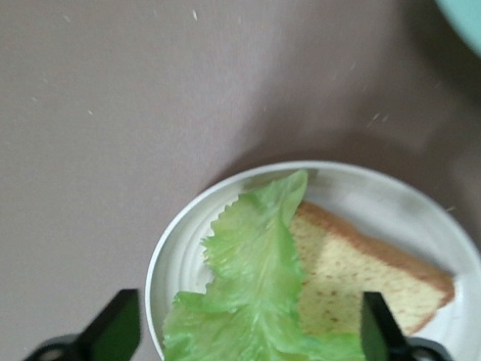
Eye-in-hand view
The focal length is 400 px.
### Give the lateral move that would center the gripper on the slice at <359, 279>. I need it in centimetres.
right 5.6 cm

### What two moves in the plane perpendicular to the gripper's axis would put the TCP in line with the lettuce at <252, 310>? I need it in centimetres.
left 0.4 cm; down 2.8 cm

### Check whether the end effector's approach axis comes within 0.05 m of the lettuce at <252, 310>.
yes

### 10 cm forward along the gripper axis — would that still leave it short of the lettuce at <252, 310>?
no

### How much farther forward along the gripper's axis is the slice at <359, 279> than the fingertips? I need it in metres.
0.057 m

